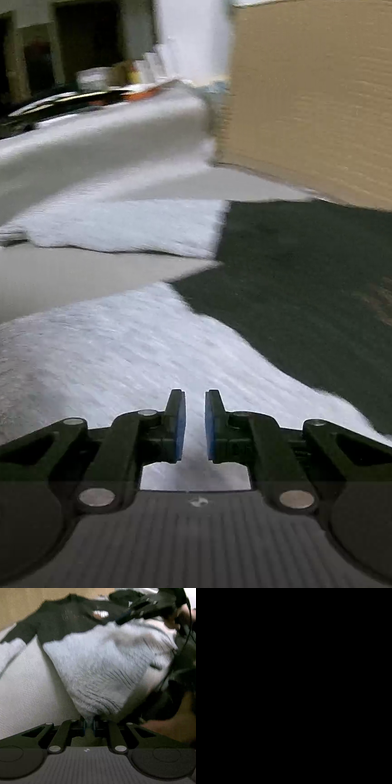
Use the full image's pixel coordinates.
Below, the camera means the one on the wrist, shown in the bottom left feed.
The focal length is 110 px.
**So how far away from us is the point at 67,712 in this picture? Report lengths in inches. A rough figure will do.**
7 inches.

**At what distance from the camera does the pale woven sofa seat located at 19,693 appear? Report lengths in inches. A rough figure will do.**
Approximately 8 inches.

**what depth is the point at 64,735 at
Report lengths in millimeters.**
74 millimeters.

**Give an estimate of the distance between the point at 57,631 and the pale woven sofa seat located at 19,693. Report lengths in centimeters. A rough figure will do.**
Somewhere around 22 centimeters.

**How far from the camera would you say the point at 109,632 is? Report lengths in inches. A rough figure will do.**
The camera is 12 inches from the point at 109,632.

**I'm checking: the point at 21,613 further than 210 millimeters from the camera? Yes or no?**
Yes

